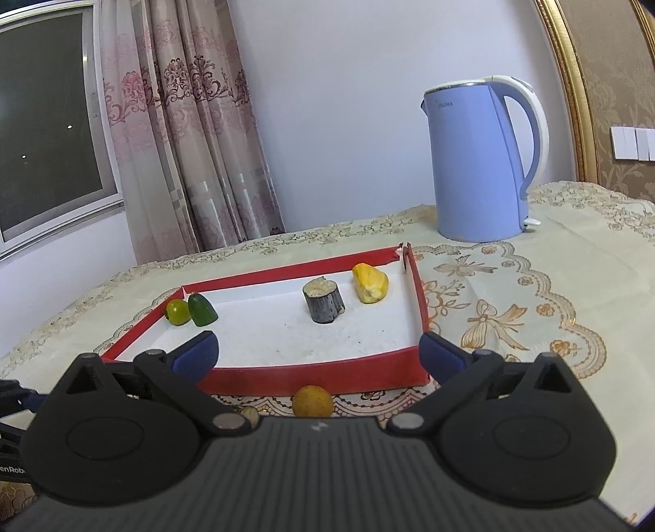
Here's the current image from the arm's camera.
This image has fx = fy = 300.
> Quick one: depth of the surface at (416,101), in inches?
39.7in or so.
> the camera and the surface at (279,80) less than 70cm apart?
No
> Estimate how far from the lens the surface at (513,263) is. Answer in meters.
I'd estimate 0.307m.
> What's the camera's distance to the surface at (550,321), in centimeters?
20.1cm, roughly.
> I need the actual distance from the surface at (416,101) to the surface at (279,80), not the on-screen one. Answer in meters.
About 0.633m, straight-line.
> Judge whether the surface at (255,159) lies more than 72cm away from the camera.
Yes
